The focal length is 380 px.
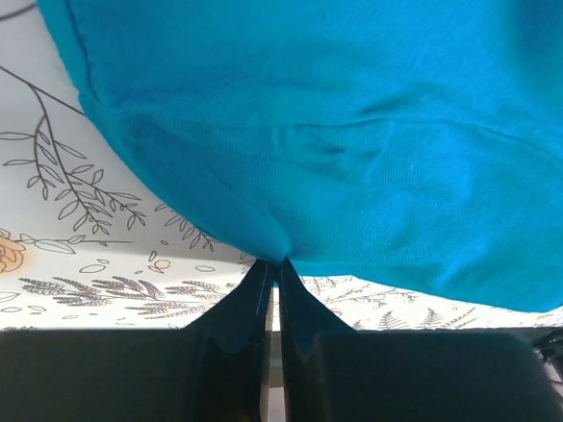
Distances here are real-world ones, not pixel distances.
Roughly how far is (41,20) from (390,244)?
0.407 ft

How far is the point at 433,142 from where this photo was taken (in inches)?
4.43

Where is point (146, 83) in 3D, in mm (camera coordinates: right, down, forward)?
(-29, -28, 81)

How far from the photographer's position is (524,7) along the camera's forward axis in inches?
3.26

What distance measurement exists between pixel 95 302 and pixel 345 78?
12.7 cm

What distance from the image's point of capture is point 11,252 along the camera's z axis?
0.12 metres

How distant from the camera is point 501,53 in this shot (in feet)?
0.30

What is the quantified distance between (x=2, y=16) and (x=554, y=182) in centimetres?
16.6

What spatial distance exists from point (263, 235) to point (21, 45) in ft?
0.28

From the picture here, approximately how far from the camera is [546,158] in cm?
12.6

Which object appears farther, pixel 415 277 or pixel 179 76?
pixel 415 277

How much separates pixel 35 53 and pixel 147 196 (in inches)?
1.80

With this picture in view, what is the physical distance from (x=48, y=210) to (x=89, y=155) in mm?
25

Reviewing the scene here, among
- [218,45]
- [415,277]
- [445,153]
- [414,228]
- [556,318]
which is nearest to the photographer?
[218,45]

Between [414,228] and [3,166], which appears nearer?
[3,166]

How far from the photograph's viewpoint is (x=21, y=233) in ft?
0.36

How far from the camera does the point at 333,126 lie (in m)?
0.10

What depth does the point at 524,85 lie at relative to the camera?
10.1 centimetres

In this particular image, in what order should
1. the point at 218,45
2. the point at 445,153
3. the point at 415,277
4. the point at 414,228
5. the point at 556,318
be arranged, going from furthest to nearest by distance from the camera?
1. the point at 556,318
2. the point at 415,277
3. the point at 414,228
4. the point at 445,153
5. the point at 218,45

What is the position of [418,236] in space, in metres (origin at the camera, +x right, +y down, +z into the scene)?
(0.052, 0.010, 0.145)

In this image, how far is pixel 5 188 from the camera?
9.5cm

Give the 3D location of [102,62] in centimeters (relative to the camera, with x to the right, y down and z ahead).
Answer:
(-3.6, -3.0, 7.5)

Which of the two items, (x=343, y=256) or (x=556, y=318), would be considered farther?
(x=556, y=318)
